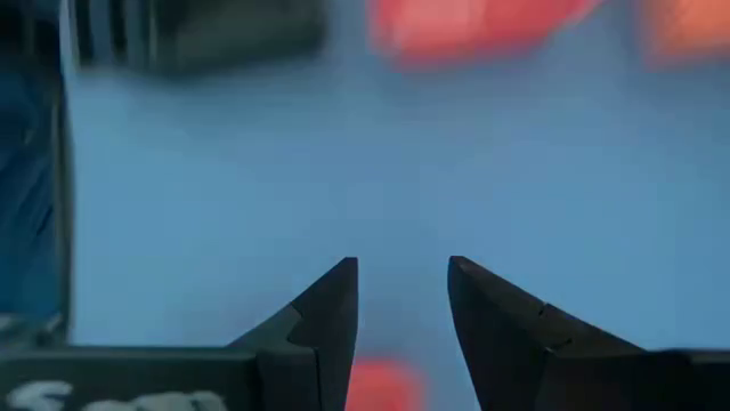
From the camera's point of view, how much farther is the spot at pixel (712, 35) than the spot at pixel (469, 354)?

approx. 12.2cm

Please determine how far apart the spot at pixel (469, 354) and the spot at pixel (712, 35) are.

approx. 25.0cm

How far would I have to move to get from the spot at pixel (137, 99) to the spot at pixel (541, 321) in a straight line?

approx. 30.8cm

